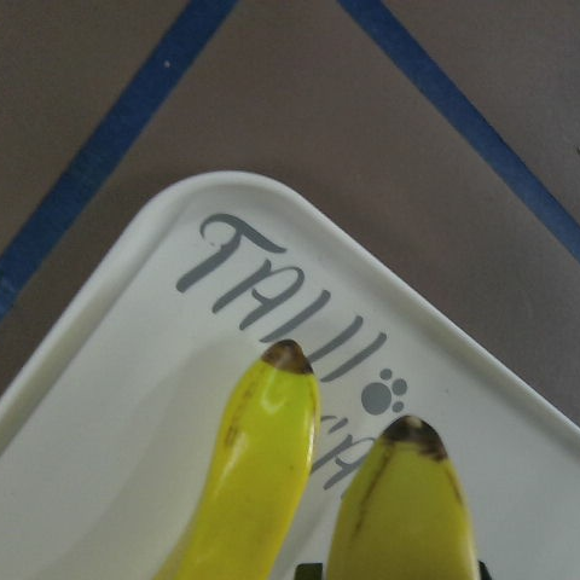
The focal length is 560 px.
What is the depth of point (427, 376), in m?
0.220
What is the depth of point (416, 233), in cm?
20.1
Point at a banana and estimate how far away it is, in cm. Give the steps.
Location: (400, 508)
Endpoints: (342, 497), (464, 497)
Size in the image = 464 - 342 = 122 px
Real size ≈ 3.1 cm
Depth = focal length · real size / size in the image = 560 · 3.1 / 122 = 14.2 cm
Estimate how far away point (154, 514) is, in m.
0.203
